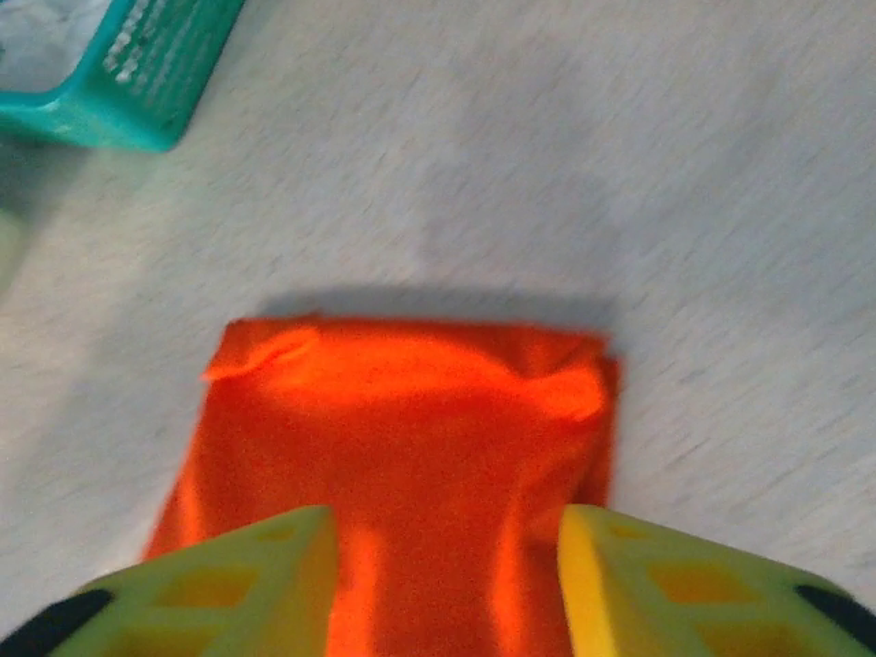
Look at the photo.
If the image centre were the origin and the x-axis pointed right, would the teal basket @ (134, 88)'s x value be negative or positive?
Negative.
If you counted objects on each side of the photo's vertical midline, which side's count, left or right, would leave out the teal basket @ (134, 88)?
Right.
